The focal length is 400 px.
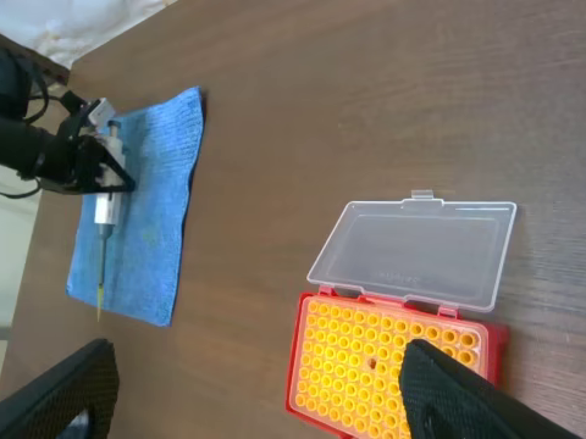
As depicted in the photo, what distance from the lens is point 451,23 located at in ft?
1.07

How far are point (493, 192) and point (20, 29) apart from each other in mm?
904

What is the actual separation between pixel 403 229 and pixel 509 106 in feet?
0.36

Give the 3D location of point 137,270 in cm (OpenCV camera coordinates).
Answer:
(-21.0, 6.9, 52.3)

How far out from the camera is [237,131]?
45.8 cm

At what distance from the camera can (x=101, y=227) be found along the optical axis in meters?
0.57

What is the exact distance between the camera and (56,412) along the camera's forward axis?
2.68 inches

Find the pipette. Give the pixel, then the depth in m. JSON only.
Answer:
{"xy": [105, 210], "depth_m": 0.553}

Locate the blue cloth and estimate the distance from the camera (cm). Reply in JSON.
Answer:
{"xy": [144, 207], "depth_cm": 54.2}

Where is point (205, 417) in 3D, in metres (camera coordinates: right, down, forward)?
(-0.090, 0.203, 0.400)

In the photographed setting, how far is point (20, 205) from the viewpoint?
4.677 ft

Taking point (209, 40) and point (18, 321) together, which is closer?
point (209, 40)

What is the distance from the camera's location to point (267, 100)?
43.7 centimetres

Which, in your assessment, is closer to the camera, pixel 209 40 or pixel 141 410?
pixel 141 410

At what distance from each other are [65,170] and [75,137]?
44 millimetres

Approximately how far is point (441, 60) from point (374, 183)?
10.8 cm

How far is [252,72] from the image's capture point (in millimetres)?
462

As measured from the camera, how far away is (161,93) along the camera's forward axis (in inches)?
22.85

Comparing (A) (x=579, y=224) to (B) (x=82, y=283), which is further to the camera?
(B) (x=82, y=283)

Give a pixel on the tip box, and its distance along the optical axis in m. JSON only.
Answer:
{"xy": [382, 366], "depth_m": 0.247}
